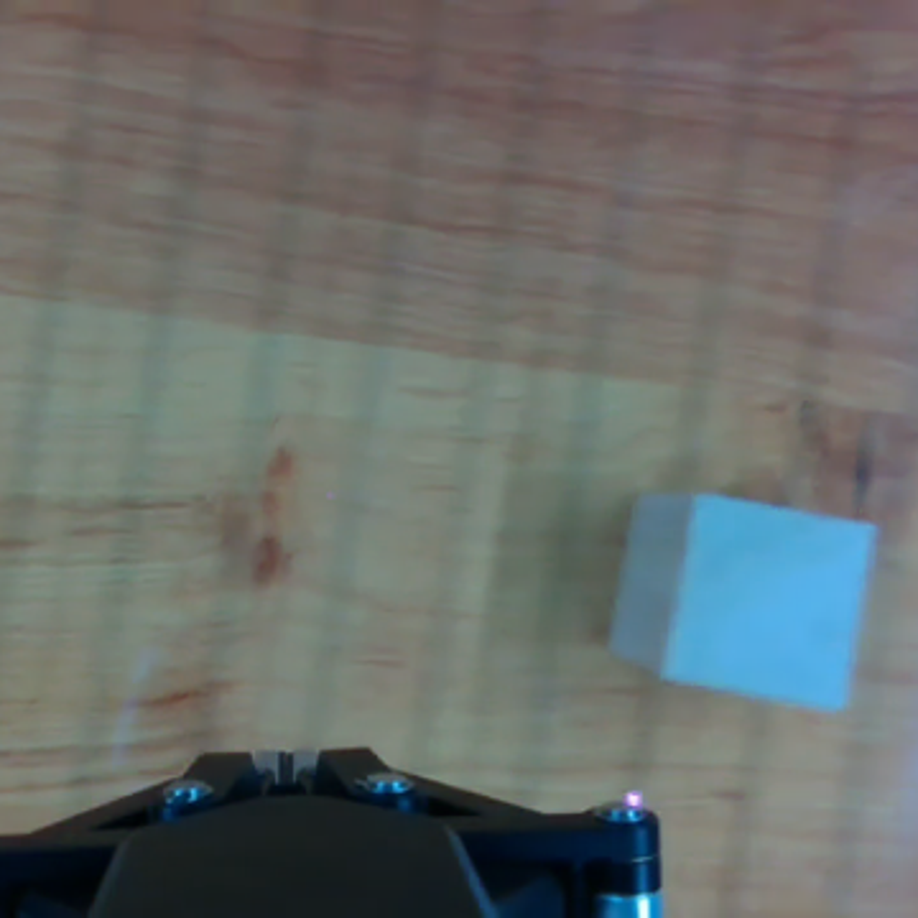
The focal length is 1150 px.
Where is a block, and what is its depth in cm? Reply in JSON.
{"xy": [748, 572], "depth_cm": 36.5}
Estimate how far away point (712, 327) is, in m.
0.43
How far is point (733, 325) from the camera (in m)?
0.43
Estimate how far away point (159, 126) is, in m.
0.42
